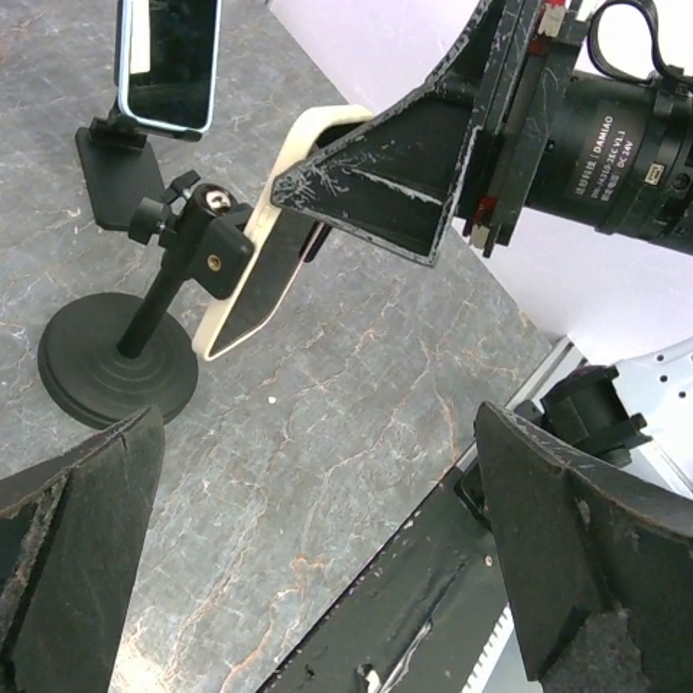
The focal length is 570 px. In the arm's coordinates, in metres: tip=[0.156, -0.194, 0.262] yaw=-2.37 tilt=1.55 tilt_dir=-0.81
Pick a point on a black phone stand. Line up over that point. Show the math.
Black phone stand: pixel (120, 166)
Where the gripper would land: (92, 620)
Gap right in the picture ≈ -0.073 m (measured parallel to the ground, though from here the point appears right of the landing spot)
Gap up in the picture ≈ 0.370 m
Picture right, in the arm's axes = (cos(yaw), sin(yaw)) = (cos(-2.37), sin(-2.37)) = (-0.717, -0.697)
Picture up, in the arm's axes = (-sin(yaw), cos(yaw)) = (0.697, -0.717)
Move = gap right · picture right + gap up · picture up = -0.073 · (-0.717, -0.697) + 0.370 · (0.697, -0.717) = (0.310, -0.214) m
Goal = tip + move = (0.156, -0.194) + (0.310, -0.214) = (0.466, -0.408) m
Length of the move = √(0.310² + (-0.214)²) = 0.377 m
Already lined up (within 0.02 m)? 0.377 ≥ 0.02, so no
